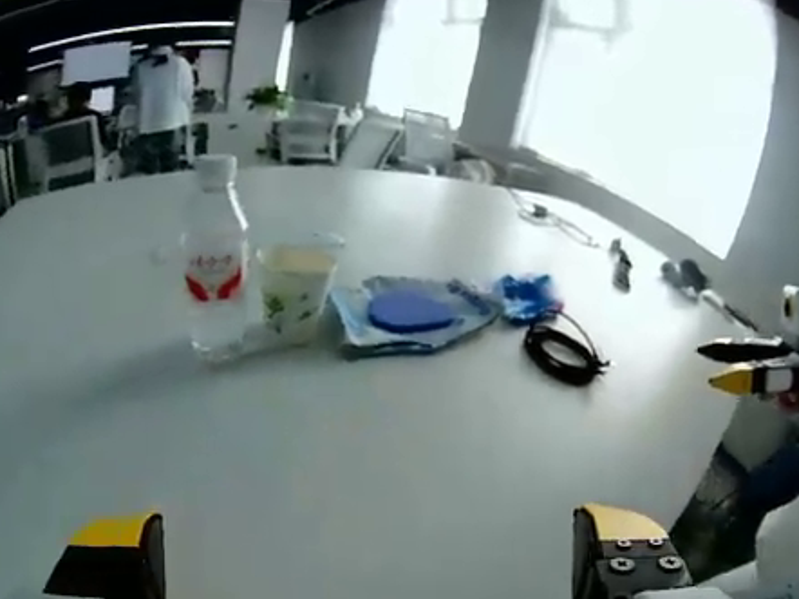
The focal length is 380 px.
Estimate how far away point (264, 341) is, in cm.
37.0
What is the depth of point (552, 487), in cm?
27.5
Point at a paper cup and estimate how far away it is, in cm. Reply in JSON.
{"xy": [297, 274], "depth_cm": 32.0}
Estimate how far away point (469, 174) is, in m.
2.018
